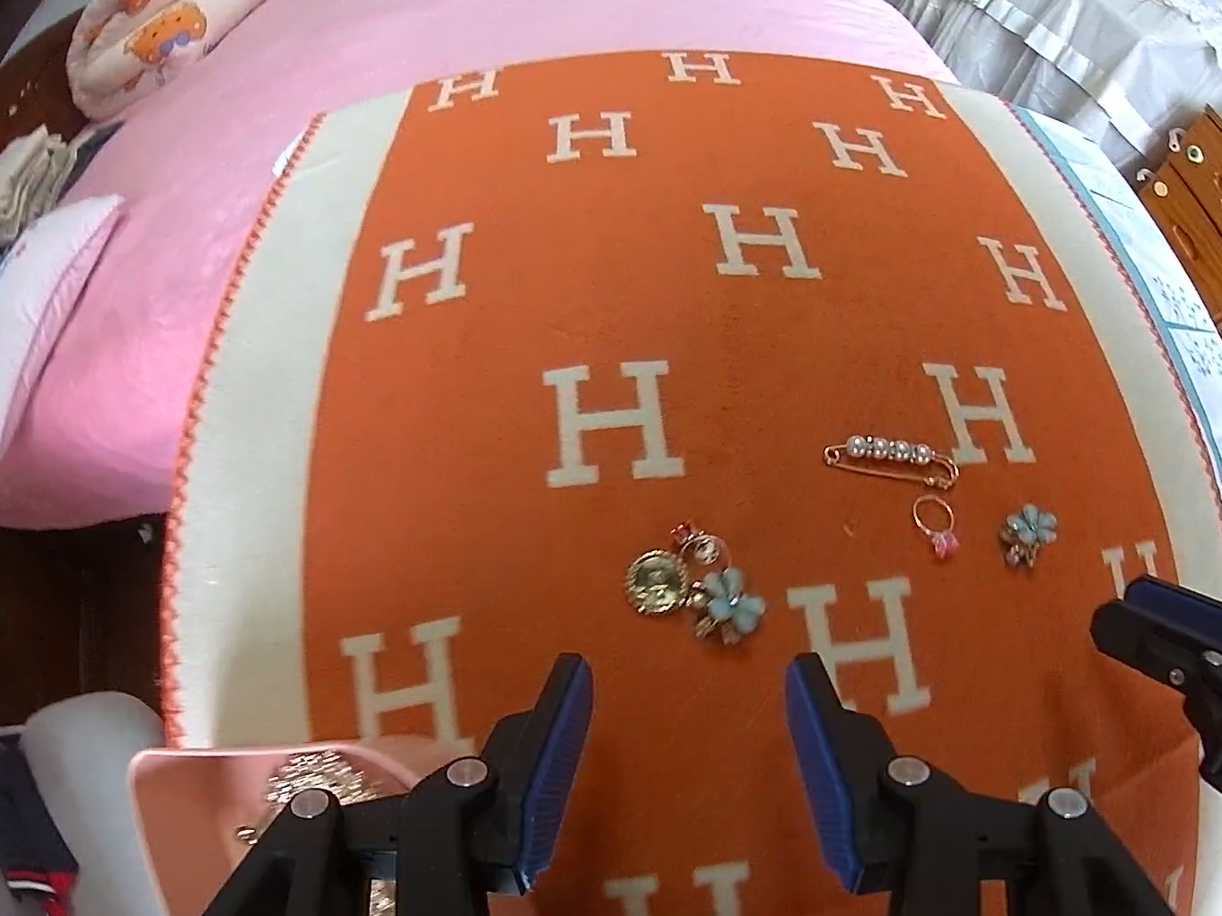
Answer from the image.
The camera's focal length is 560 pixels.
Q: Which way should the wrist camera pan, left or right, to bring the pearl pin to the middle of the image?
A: right
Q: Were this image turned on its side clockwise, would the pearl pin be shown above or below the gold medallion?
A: below
